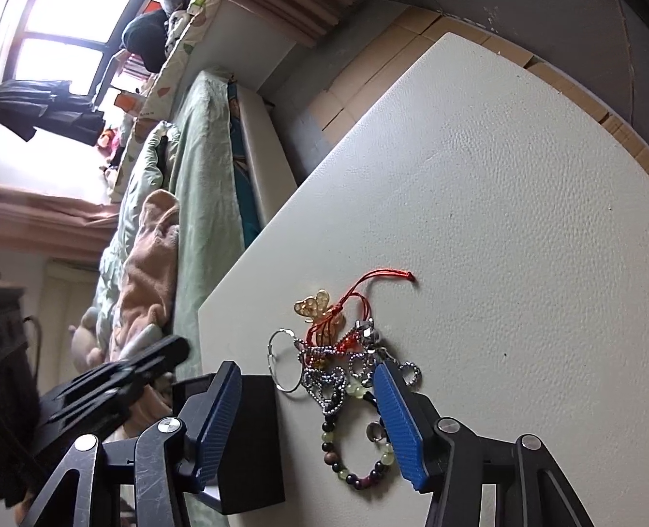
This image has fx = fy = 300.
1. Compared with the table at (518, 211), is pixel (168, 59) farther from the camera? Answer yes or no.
Yes.
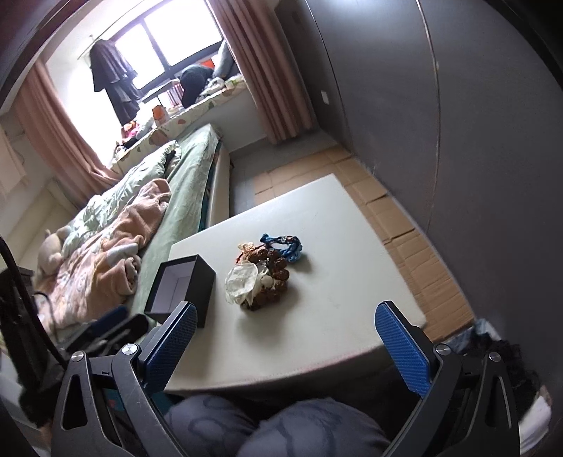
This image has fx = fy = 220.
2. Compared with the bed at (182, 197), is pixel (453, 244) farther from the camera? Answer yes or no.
No.
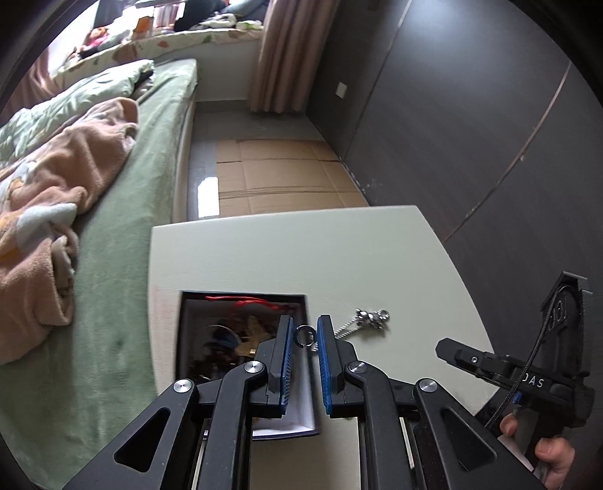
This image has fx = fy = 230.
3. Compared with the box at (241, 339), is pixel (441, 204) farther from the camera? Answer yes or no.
Yes.
